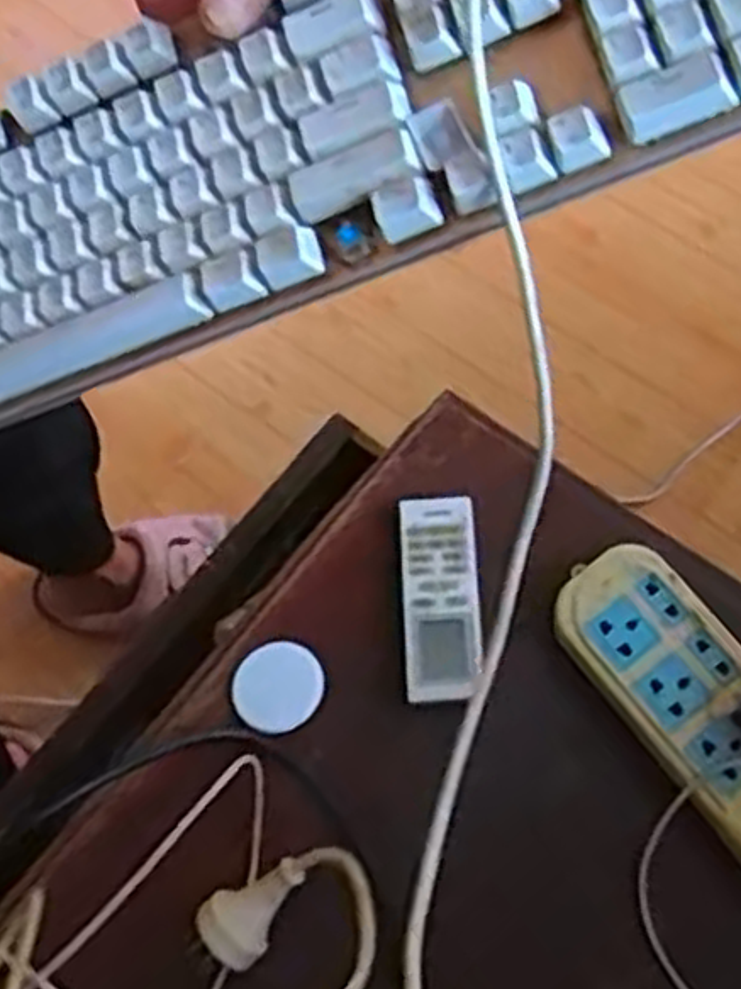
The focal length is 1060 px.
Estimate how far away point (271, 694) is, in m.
0.620
